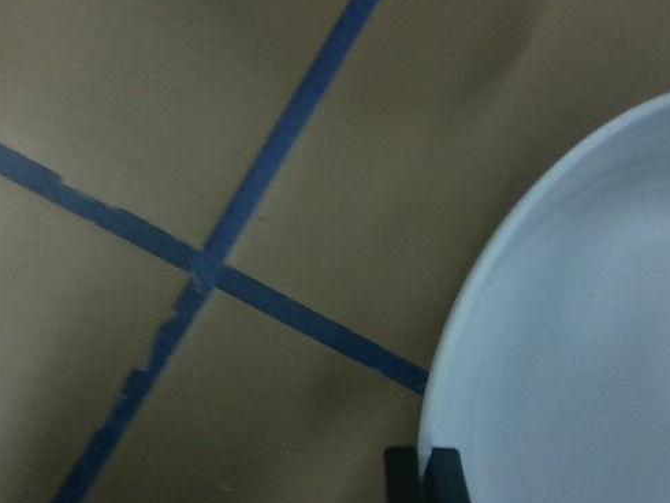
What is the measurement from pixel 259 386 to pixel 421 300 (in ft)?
0.241

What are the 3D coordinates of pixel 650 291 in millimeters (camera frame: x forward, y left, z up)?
(207, -105, -14)

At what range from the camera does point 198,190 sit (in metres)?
0.243

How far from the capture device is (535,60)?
255mm

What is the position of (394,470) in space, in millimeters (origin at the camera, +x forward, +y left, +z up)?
(152, -14, -53)

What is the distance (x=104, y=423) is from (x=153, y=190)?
90 mm

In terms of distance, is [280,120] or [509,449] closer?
[509,449]

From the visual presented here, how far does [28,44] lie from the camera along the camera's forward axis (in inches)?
9.03

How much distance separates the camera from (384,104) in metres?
0.249

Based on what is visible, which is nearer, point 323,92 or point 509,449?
point 509,449

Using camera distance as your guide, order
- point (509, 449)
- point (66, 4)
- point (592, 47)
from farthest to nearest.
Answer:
point (592, 47) → point (66, 4) → point (509, 449)

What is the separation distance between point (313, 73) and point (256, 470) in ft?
0.518

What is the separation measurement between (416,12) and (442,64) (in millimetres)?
22

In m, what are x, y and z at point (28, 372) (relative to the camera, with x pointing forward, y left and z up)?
(0.240, 0.111, -0.044)

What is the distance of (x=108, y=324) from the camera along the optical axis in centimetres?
24.3

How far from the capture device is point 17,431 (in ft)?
0.794

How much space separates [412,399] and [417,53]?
14.0cm

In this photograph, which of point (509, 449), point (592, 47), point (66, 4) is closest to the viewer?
point (509, 449)

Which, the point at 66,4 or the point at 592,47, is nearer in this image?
the point at 66,4

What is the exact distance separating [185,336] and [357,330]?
67 millimetres

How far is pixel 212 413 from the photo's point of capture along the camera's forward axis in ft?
0.830

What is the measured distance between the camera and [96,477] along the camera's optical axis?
250mm

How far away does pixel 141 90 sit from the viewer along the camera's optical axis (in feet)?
0.774
